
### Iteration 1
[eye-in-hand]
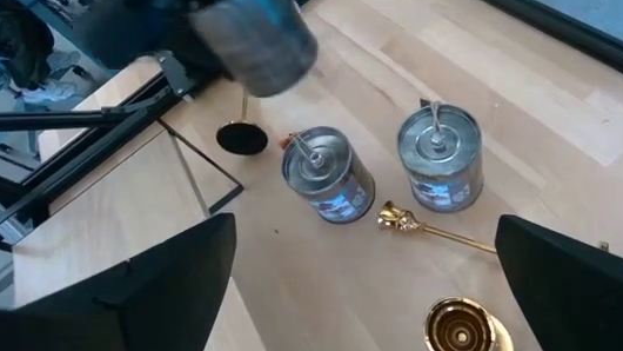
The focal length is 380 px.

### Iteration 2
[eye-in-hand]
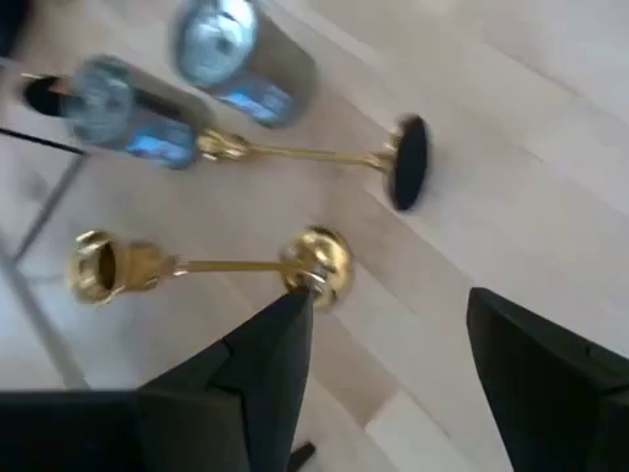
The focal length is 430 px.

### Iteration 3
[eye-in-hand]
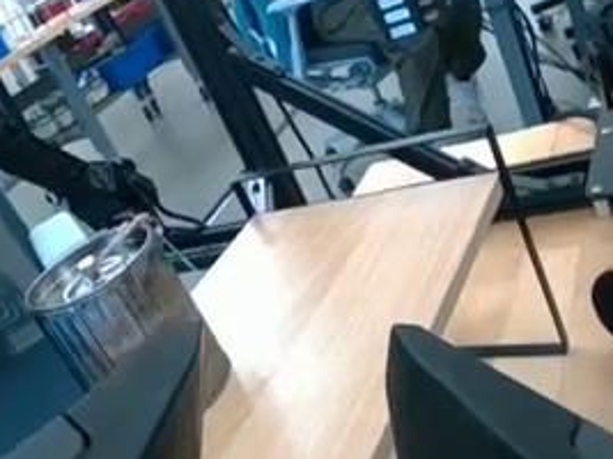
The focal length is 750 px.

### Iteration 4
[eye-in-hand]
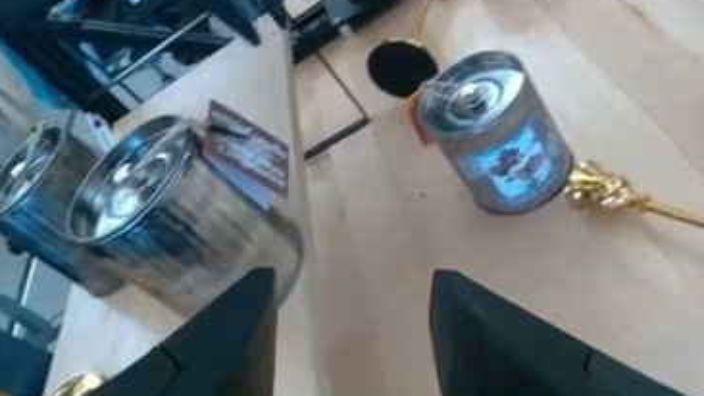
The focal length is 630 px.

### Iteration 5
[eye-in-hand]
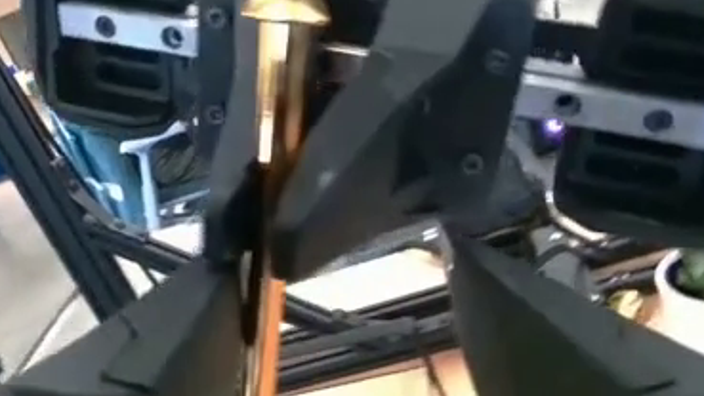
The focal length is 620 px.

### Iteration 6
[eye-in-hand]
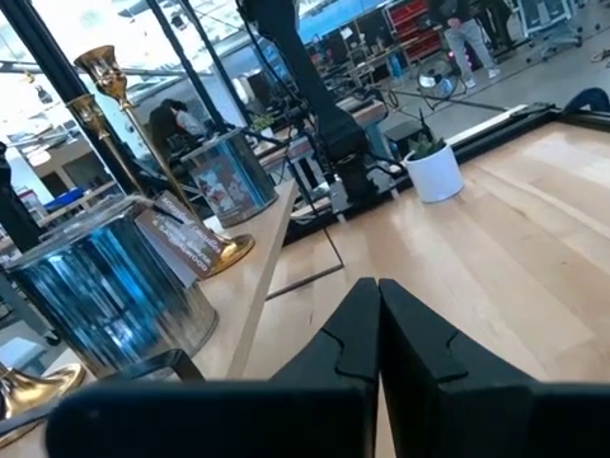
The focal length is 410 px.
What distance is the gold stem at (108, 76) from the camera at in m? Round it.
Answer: Close to 0.32 meters.
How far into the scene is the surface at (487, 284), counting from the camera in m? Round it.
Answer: 0.40 meters or so.
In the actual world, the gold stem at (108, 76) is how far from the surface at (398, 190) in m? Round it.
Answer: Best guess: 0.54 meters.
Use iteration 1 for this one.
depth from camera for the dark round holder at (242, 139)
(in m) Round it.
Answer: Maybe 0.50 meters.
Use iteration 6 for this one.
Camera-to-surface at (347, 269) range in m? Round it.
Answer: About 0.58 meters.
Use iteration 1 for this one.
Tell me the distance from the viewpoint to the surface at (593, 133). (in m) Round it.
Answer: The depth is 0.37 meters.
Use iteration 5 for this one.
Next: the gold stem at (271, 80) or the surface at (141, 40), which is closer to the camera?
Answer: The gold stem at (271, 80) is closer to the camera.
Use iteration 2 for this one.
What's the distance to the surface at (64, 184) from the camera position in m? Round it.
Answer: Close to 0.52 meters.
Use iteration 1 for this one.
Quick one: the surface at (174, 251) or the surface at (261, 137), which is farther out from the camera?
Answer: Looks like the surface at (261, 137).
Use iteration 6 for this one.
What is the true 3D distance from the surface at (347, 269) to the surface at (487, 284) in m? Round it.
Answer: Best guess: 0.22 meters.
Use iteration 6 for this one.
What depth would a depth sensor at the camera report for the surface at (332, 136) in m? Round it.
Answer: Maybe 0.71 meters.
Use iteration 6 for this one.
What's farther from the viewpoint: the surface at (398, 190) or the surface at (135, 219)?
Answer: That would be the surface at (398, 190).
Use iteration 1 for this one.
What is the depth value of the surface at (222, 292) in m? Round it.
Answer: Its depth is about 0.10 meters.
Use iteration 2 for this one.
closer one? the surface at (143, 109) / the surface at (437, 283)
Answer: The surface at (437, 283) is nearer.
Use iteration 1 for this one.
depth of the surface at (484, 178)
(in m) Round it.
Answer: The surface at (484, 178) sits about 0.40 meters away.
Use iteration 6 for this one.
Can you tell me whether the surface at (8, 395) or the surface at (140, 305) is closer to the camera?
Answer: The surface at (140, 305) is nearer.
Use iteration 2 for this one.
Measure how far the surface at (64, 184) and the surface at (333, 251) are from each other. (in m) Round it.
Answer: My estimate is 0.36 meters.
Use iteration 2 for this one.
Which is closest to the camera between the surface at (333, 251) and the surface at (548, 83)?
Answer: That's the surface at (548, 83).
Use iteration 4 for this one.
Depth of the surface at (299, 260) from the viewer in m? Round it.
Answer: Roughly 0.32 meters from the viewpoint.
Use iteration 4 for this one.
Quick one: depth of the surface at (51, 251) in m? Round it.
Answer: It's 0.37 meters away.
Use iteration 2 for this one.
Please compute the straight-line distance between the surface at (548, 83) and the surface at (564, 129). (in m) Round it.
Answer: Around 0.03 meters, point to point.
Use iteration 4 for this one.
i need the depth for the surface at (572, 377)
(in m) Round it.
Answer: 0.07 meters or so.
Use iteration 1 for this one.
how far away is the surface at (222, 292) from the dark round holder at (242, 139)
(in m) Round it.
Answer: Close to 0.41 meters.
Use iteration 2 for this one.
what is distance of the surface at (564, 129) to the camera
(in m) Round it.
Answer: 0.27 meters from the camera.
